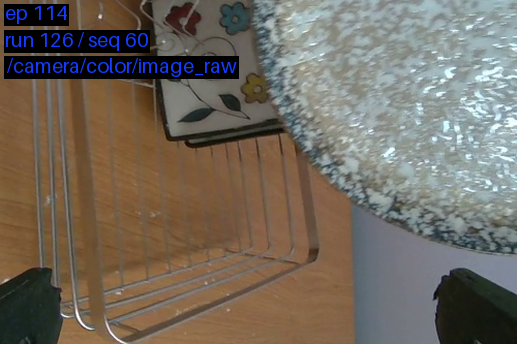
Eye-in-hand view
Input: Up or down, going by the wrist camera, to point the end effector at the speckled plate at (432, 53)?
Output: up
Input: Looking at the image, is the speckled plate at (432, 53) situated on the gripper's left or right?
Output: right
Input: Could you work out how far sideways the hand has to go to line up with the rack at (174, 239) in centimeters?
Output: 8.0 centimetres left
